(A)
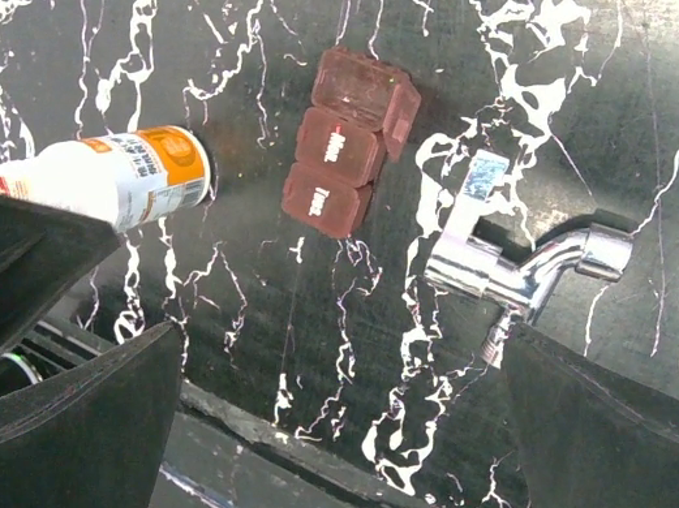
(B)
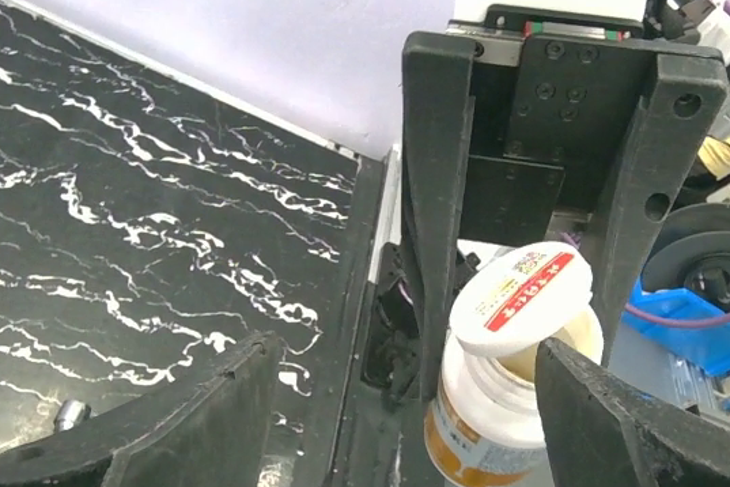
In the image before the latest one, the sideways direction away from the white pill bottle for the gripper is right.
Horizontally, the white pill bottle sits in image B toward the right.
